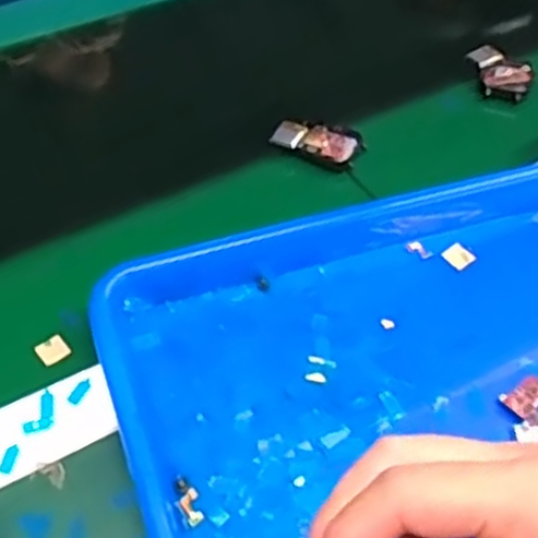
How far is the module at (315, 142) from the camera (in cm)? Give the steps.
Edges: (274, 130), (358, 154)
Real size: about 6.2 cm
Size in the image = sqrt((358 - 274)^2 + (154 - 130)^2) = 87 px
Focal length: about 790 px
Distance = focal length * real size / size in the image = 790 * 6.2 / 87 = 56.3 cm
